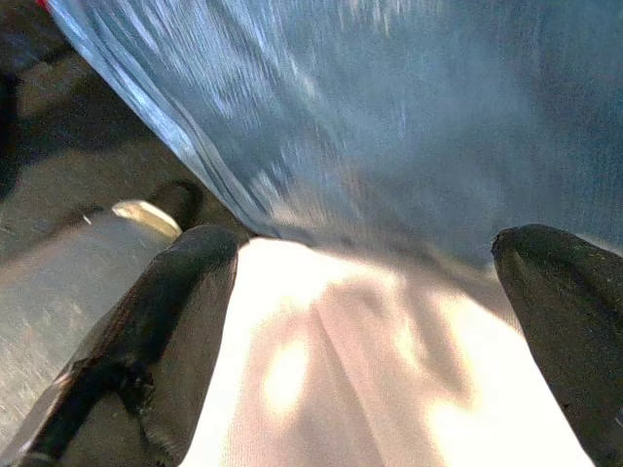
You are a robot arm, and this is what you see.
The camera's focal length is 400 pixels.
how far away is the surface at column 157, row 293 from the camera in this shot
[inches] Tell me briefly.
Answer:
It's 2.6 inches away.
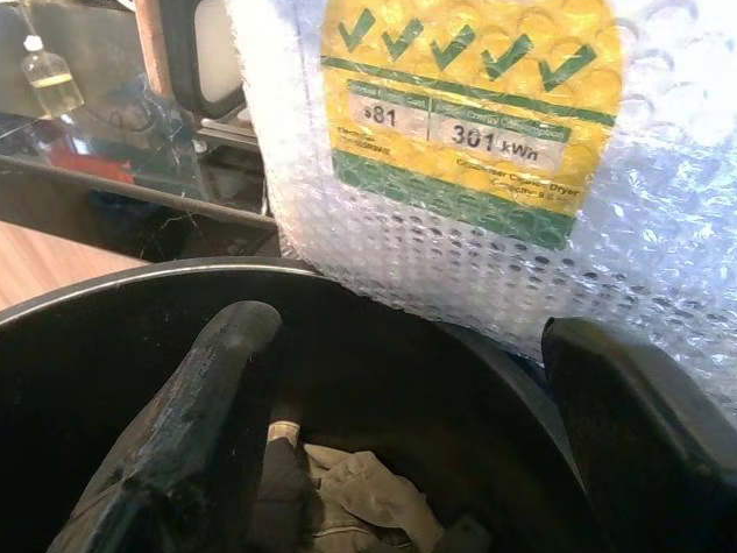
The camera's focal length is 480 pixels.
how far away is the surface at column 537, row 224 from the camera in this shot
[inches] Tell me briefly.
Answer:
It's 5.8 inches away.
